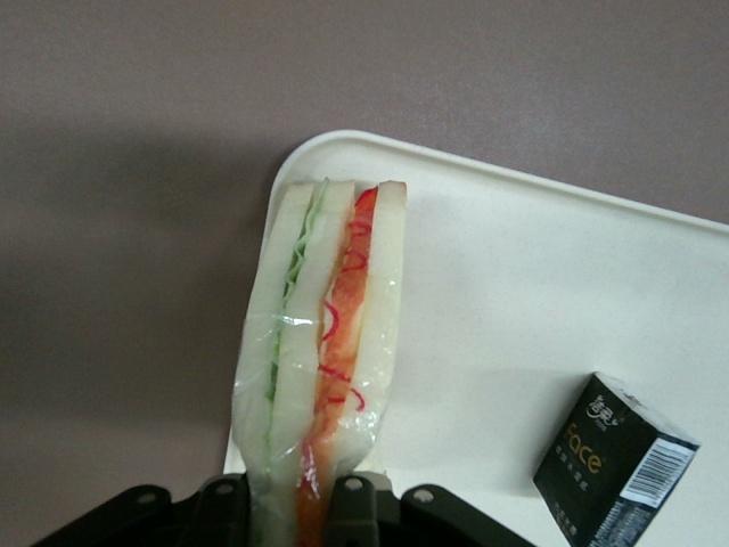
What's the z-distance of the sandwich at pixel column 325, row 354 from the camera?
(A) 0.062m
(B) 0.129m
(B)
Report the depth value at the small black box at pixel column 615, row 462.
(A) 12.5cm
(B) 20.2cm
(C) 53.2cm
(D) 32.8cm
(B)
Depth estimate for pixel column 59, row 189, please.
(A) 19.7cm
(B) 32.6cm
(A)
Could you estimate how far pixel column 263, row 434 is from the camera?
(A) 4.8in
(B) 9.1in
(A)
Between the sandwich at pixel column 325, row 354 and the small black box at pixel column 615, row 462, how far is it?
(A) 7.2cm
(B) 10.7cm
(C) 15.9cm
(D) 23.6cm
(C)
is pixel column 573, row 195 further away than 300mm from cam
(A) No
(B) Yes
(A)
